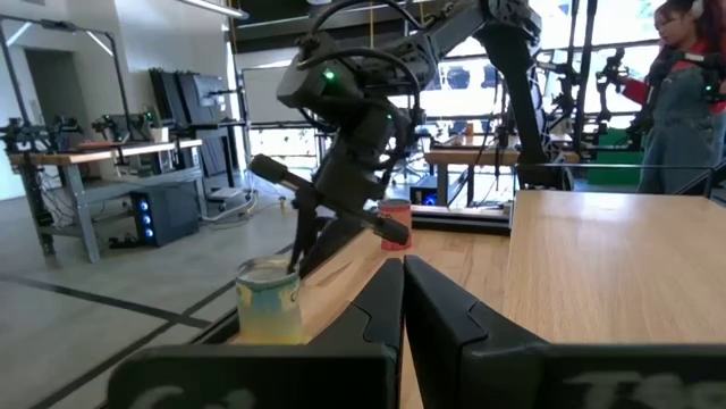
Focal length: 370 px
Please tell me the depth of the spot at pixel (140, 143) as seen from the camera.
10.1 ft
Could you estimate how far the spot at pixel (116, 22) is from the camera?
11.8 ft
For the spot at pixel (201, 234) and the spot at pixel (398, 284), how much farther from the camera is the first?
10.4 ft
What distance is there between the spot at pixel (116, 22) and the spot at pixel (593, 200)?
15.0 ft
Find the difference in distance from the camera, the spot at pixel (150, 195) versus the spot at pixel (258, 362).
9.4 ft
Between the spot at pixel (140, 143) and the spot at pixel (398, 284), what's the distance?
11.8 ft
